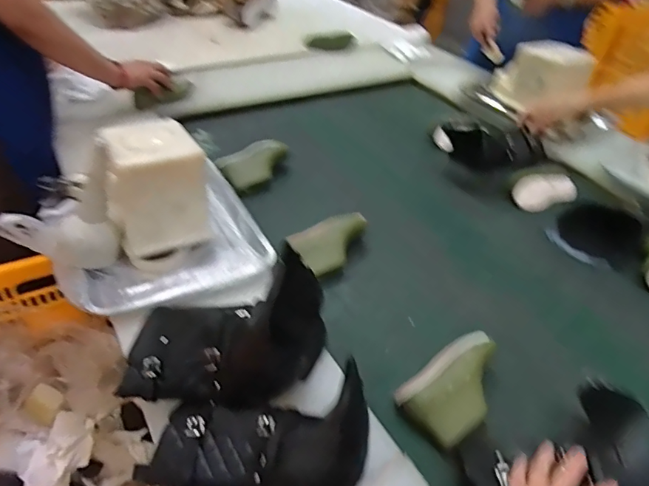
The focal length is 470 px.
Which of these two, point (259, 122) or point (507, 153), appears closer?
point (507, 153)

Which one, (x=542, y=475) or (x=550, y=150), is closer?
(x=542, y=475)

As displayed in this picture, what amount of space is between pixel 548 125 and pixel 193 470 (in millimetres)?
1083

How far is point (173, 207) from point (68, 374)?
49.5 cm

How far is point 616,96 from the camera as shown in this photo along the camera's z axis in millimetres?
1137

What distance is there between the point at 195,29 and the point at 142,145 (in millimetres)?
1184

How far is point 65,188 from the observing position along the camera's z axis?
0.84 metres

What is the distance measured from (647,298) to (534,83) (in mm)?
667

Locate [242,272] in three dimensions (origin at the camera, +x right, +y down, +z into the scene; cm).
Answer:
(-12.8, 4.6, 72.8)

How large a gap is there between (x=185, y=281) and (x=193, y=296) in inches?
1.42

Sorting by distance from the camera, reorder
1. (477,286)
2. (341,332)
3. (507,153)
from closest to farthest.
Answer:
(341,332)
(477,286)
(507,153)

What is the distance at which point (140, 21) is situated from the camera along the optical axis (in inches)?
70.25

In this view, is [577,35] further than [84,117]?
Yes

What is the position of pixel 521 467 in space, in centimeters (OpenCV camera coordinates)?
(21.8, 24.9, 52.1)

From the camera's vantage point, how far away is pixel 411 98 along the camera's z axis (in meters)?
1.34

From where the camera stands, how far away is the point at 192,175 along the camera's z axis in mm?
712

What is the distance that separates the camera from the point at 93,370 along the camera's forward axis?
3.192 ft

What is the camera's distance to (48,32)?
0.91 metres

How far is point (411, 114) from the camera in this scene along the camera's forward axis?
4.179ft

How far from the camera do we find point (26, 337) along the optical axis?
3.036 feet

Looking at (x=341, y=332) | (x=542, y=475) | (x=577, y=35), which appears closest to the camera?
(x=542, y=475)

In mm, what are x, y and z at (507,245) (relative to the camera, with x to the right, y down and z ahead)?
(382, 5, 981)

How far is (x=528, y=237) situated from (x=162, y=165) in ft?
2.43
